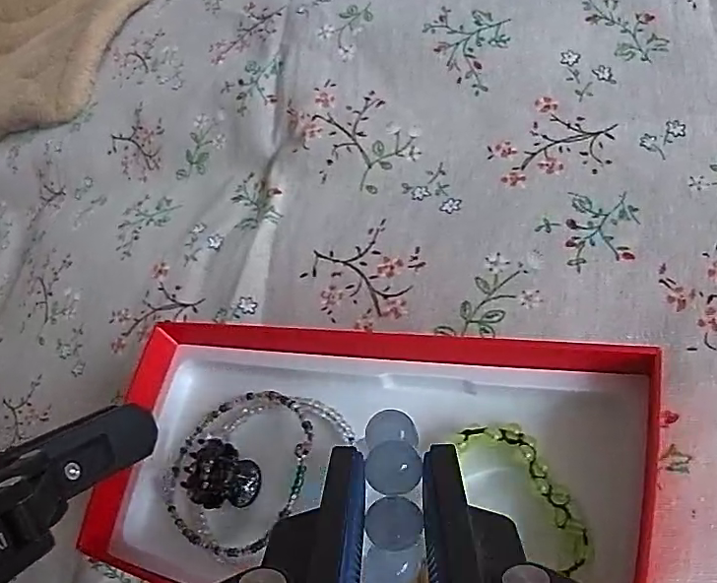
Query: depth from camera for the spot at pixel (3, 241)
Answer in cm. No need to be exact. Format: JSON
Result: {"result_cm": 47}
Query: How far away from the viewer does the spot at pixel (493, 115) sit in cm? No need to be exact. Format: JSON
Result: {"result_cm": 28}
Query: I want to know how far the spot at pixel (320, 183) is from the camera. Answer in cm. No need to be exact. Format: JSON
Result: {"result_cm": 31}
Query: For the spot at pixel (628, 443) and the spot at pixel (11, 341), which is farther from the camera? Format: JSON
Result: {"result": "spot at pixel (11, 341)"}
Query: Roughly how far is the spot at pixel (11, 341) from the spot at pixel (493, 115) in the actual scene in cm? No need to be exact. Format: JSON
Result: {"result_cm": 32}
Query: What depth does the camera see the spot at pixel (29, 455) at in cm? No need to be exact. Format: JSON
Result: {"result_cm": 14}
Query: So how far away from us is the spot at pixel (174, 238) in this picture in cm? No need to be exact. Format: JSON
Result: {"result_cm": 33}
